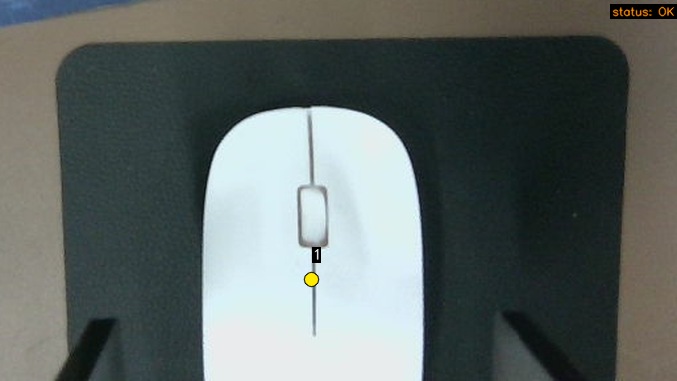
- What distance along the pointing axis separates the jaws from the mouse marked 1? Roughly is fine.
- 14 mm
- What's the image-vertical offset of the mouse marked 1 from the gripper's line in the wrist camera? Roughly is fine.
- 9 mm up
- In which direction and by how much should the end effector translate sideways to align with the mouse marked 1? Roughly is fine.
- 3 mm to the right
